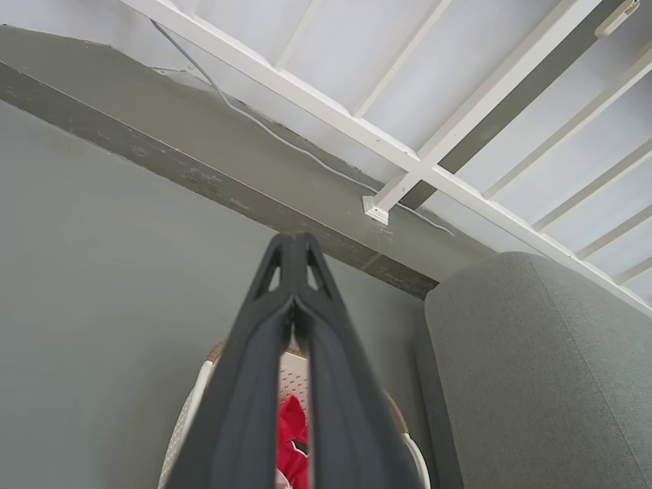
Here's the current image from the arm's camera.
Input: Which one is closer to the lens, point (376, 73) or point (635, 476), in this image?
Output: Point (635, 476).
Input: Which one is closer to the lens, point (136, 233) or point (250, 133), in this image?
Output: Point (136, 233).
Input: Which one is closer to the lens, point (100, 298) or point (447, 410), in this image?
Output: Point (100, 298).
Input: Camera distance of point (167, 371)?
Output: 49.2 centimeters.
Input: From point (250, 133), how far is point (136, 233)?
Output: 38.7 centimeters.
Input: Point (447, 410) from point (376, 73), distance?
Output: 77.8 centimeters.
